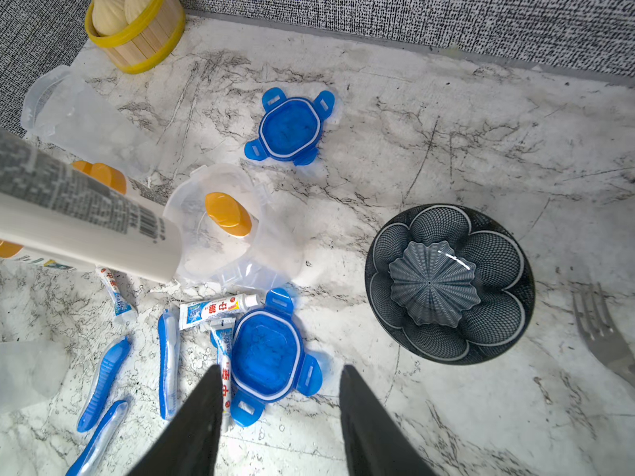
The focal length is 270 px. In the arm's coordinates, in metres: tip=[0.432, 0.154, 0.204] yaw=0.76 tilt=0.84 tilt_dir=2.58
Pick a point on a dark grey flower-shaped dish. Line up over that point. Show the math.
Dark grey flower-shaped dish: pixel (447, 285)
Where the gripper would land: (334, 350)
Error right in the image ≈ 0.107 m
Error up in the image ≈ 0.054 m
Image right, in the arm's axes = (cos(yaw), sin(yaw)) = (cos(0.76), sin(0.76)) = (0.725, 0.689)
Image up, in the arm's axes = (-sin(yaw), cos(yaw)) = (-0.689, 0.725)
Move = error right × image right + error up × image up = 0.107 × (0.725, 0.689) + 0.054 × (-0.689, 0.725) = (0.040, 0.113) m
Target = tip + move = (0.432, 0.154) + (0.040, 0.113) = (0.472, 0.267) m
Distance to move = √(0.040² + 0.113²) = 0.120 m
Lined up before moving (within 0.02 m)? 0.120 ≥ 0.02, so no
